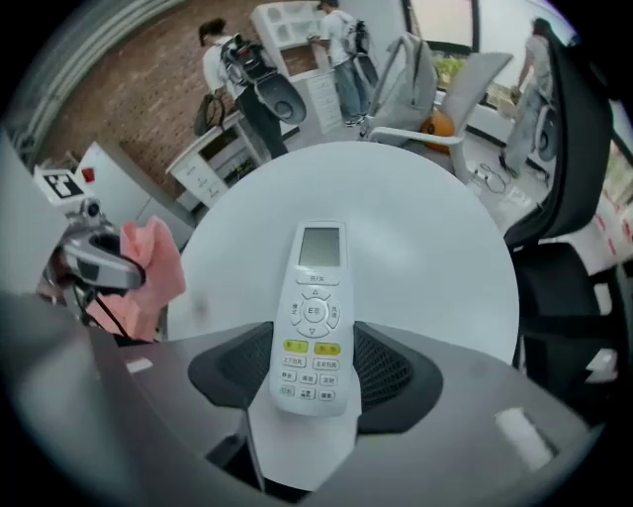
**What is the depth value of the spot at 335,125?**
178 cm

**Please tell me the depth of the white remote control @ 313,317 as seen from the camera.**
11 cm

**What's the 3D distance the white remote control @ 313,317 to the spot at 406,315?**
7 cm

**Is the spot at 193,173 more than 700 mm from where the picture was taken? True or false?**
true

